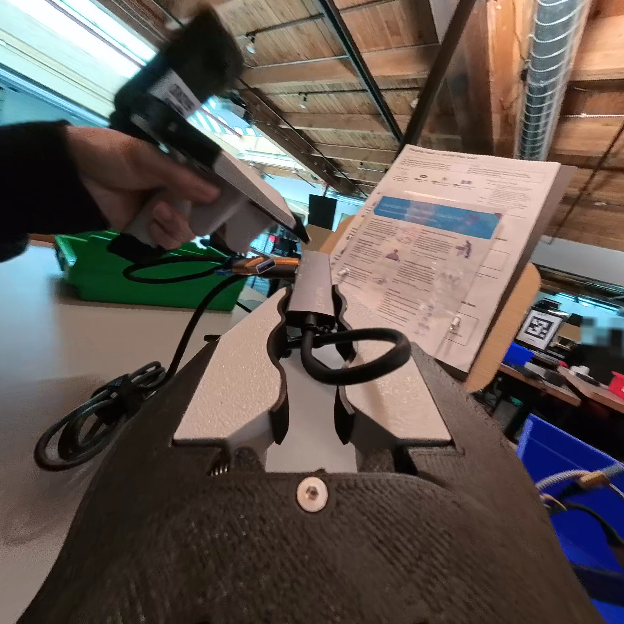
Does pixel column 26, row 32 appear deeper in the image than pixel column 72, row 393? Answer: Yes
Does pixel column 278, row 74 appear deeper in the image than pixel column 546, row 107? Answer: Yes
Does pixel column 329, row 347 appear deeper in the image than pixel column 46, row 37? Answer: No
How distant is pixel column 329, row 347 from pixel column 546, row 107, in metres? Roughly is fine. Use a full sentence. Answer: The 3D distance between pixel column 546, row 107 and pixel column 329, row 347 comes to 3.1 m.
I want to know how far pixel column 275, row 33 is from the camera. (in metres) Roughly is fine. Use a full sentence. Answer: The image puts pixel column 275, row 33 at a depth of 3.6 m.
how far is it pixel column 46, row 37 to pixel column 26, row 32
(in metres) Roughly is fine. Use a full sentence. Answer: The vector from pixel column 46, row 37 to pixel column 26, row 32 has a length of 0.2 m.
